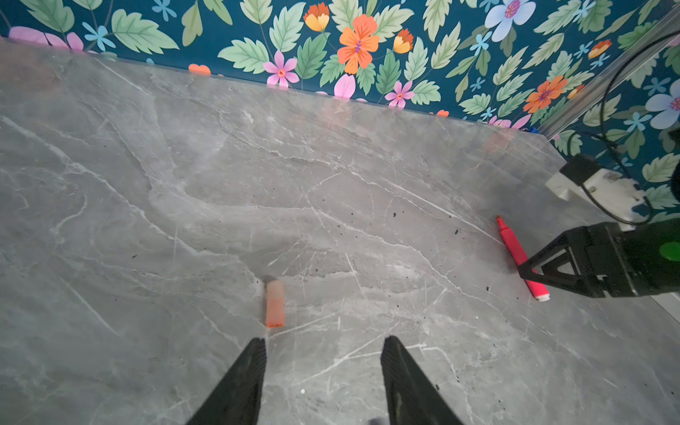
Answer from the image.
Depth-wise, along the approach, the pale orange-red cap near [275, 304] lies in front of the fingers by 9.5 centimeters.
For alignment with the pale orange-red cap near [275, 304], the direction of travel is left.
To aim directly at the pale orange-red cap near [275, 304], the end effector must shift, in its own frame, down.
